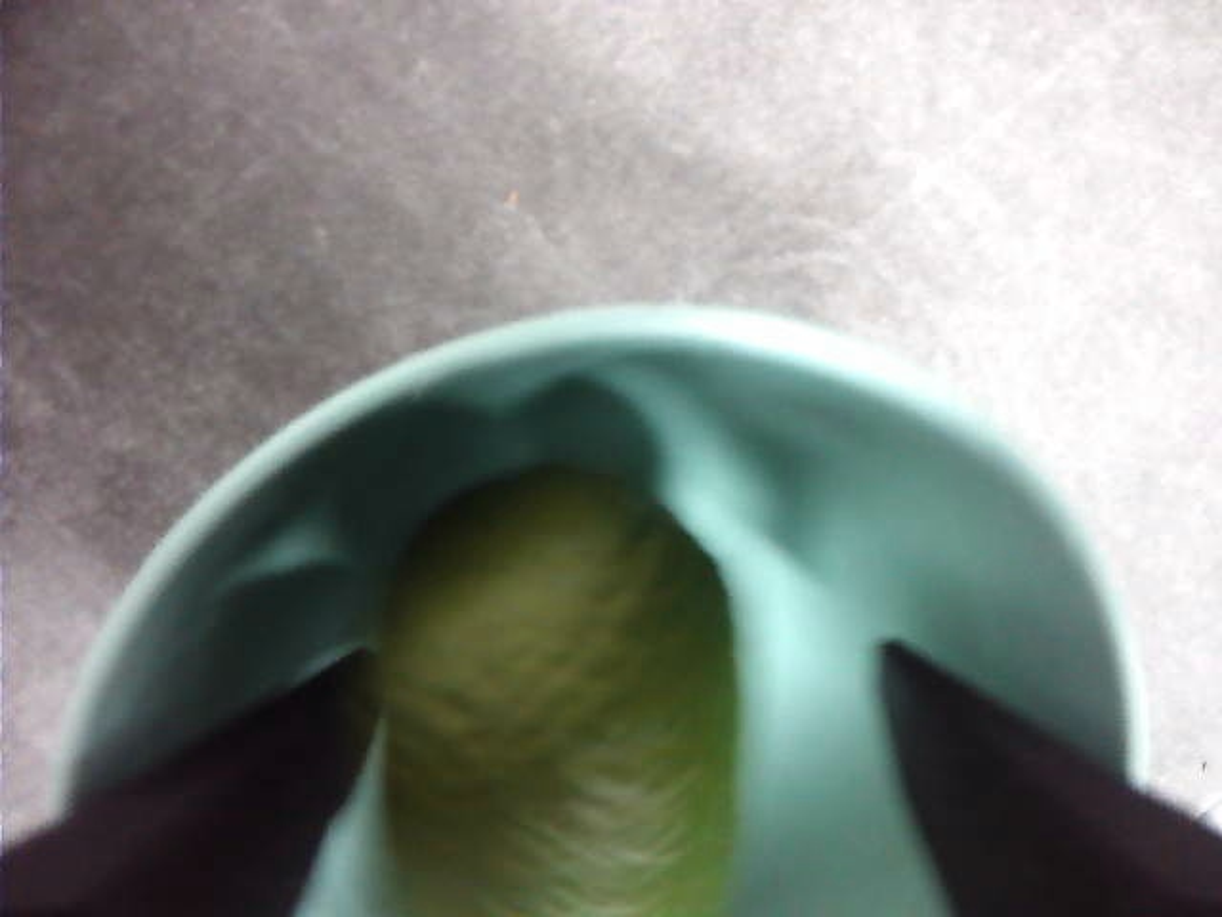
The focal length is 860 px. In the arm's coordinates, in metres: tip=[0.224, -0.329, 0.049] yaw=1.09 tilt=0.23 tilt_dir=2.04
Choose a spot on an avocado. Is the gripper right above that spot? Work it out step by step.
Avocado: pixel (554, 698)
Spot straight below the gripper: (632, 666)
Gap right in the image ≈ -0.012 m
Gap up in the image ≈ 0.006 m, ignoring height (the point only appears below the landing spot because of the viewpoint)
Image right, in the arm's axes = (cos(yaw), sin(yaw)) = (cos(1.09), sin(1.09)) = (0.462, 0.887)
Image up, in the arm's axes = (-sin(yaw), cos(yaw)) = (-0.887, 0.462)
Move = gap right × image right + gap up × image up = -0.012 × (0.462, 0.887) + 0.006 × (-0.887, 0.462) = (-0.011, -0.008) m
Target = tip + move = (0.224, -0.329) + (-0.011, -0.008) = (0.213, -0.337) m
Distance to move = √((-0.011)² + (-0.008)²) = 0.014 m
Lined up (within 0.02 m)? 0.014 < 0.02, so yes
